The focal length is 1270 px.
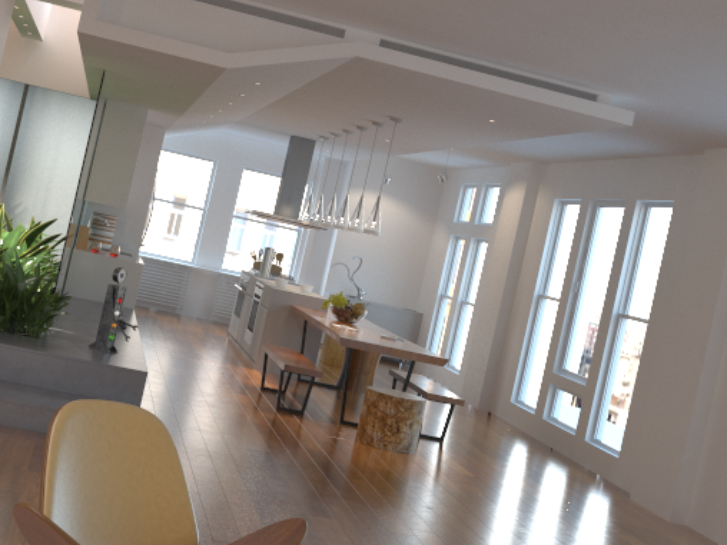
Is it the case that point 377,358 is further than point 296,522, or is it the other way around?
point 377,358

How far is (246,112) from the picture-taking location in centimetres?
1275

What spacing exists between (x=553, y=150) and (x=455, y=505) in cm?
510

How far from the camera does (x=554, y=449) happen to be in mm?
11566

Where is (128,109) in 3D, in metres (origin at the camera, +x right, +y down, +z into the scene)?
(-2.24, -1.55, 12.03)

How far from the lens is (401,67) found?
25.0 feet

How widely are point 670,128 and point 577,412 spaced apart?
11.3 feet

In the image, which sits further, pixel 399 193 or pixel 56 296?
pixel 399 193

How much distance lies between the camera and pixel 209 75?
26.1 ft

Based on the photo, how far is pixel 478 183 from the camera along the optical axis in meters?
15.7

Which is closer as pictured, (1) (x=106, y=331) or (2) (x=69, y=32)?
(1) (x=106, y=331)

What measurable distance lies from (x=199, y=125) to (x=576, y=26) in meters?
8.78

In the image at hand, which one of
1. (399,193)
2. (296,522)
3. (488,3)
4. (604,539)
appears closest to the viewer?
(296,522)

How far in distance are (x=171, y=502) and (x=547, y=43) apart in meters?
3.69

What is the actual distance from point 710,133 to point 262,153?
9.48 metres

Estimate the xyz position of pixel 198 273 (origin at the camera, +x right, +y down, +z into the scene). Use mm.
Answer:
(-2252, 16, 17338)

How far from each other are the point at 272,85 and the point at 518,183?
5.15m

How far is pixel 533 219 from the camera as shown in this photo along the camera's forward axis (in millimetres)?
13477

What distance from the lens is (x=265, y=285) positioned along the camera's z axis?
1316 centimetres

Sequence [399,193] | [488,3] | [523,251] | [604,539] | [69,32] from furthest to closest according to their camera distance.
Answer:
[399,193], [523,251], [69,32], [604,539], [488,3]

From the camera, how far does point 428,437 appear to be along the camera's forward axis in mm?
10478

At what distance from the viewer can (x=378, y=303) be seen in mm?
16900

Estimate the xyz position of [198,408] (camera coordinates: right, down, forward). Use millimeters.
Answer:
(-1213, 996, 9378)
